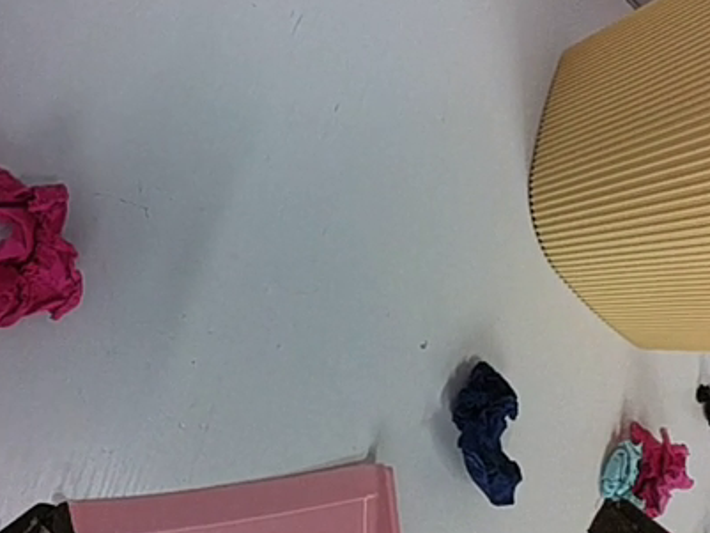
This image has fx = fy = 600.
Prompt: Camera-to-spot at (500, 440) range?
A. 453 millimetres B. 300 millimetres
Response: B

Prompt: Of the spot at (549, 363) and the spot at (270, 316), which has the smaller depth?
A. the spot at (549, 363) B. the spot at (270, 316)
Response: B

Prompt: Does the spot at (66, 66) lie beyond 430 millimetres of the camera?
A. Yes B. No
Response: B

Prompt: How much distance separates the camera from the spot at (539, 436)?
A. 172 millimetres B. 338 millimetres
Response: B

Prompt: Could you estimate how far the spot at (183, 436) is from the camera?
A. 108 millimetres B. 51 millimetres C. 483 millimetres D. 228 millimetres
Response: D

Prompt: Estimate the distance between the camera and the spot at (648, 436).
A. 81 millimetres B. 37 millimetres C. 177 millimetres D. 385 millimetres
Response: D

